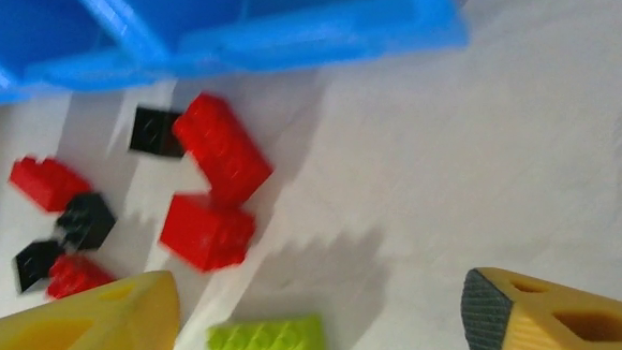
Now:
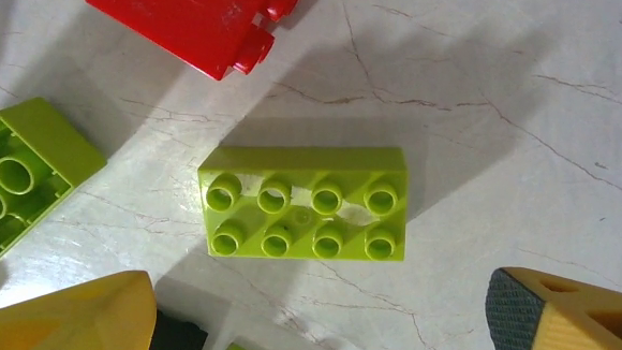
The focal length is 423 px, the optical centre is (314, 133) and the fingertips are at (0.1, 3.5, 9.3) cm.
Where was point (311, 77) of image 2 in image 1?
[267, 272]
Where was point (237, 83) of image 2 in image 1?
[236, 278]
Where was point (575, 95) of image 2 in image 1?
[406, 265]
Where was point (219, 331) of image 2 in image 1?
out of view
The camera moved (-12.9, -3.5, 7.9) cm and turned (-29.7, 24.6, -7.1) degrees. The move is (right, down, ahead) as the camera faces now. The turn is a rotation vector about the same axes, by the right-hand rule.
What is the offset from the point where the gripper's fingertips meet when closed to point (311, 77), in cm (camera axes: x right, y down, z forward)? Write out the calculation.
In image 1: (267, 272)
Lens distortion: small
With the camera's turn undone = (267, 272) rotated by (29.7, -24.6, 7.1) degrees = (56, 27)
Disparity in x = 56 - 311 = -255 px
Pixels from centre = 56 - 314 = -258 px
Depth = (focal length * move right - pixels from centre * move ahead) / disparity = (423 * (-12.9) - (-258) * 7.9) / (-255) = (-5456.7 - (-2038.2)) / (-255) = -3418.5 / (-255) = 13.4 cm
Right of the camera = (x - centre x) * depth / focal length = (311 - 314) * 13.4 / 423 = -0.1 cm
Down from the camera = (y - centre y) * depth / focal length = (77 - 133) * 13.4 / 423 = -1.8 cm
From the fingertips = (right, down, depth) - fingertips = (-0.1, -1.8, 13.4) - (0.1, 3.5, 9.3) = (-0.2, -5.3, 4.1) cm
If I closed now, would that point be between the fingertips? no
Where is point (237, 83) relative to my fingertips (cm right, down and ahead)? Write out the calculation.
In image 1: (236, 278)
Lens distortion: small
With the camera's turn undone = (236, 278) rotated by (29.7, -24.6, 7.1) degrees = (14, 30)
Disparity in x = 14 - 237 = -223 px
Pixels from centre = 14 - 314 = -300 px
Depth = (focal length * move right - pixels from centre * move ahead) / disparity = (423 * (-12.9) - (-300) * 7.9) / (-223) = (-5456.7 - (-2370)) / (-223) = -3086.7 / (-223) = 13.8 cm
Right of the camera = (x - centre x) * depth / focal length = (237 - 314) * 13.8 / 423 = -2.5 cm
Down from the camera = (y - centre y) * depth / focal length = (83 - 133) * 13.8 / 423 = -1.6 cm
From the fingertips = (right, down, depth) - fingertips = (-2.5, -1.6, 13.8) - (0.1, 3.5, 9.3) = (-2.6, -5.1, 4.5) cm
If I closed now, would that point be between the fingertips? no
